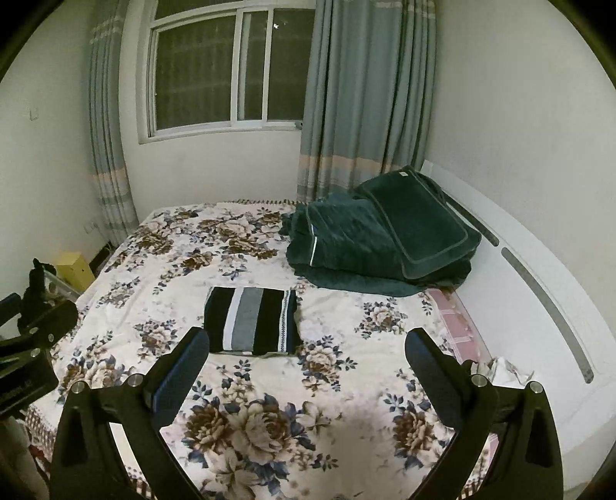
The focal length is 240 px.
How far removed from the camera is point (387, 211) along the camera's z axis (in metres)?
1.007

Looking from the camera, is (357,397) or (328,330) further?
(328,330)

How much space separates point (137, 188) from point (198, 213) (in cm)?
78.9

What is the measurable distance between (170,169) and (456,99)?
198.4cm

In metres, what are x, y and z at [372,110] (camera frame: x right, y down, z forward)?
(0.404, -0.953, 1.263)

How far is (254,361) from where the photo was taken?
2.102ft

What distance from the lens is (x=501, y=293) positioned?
719 mm

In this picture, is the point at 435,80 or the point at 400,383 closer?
the point at 400,383

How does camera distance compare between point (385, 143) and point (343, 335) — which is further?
point (385, 143)

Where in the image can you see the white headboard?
[539, 277]

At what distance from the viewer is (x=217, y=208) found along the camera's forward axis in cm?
138.9

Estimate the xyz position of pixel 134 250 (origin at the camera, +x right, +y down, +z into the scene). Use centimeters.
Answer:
(-91.6, -4.7, 99.1)

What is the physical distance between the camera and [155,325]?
671 mm

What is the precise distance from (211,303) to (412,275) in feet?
2.408

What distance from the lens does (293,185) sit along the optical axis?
5.316ft

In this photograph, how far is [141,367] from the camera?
0.535 meters

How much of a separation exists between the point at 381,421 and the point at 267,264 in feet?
2.435

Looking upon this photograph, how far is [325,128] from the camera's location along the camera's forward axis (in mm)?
1325
